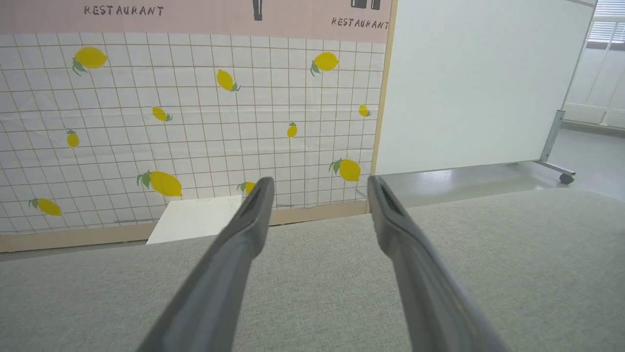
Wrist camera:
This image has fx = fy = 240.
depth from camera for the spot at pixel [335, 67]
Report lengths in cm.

It's about 70.0 centimetres away.

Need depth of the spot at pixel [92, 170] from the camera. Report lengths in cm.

Its depth is about 66.0 centimetres.

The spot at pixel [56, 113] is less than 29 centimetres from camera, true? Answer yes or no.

No.

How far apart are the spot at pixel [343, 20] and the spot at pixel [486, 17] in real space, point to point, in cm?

roughly 71.0 centimetres

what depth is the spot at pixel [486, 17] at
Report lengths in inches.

37.0 inches or so.

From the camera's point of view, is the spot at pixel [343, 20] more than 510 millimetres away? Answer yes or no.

Yes.

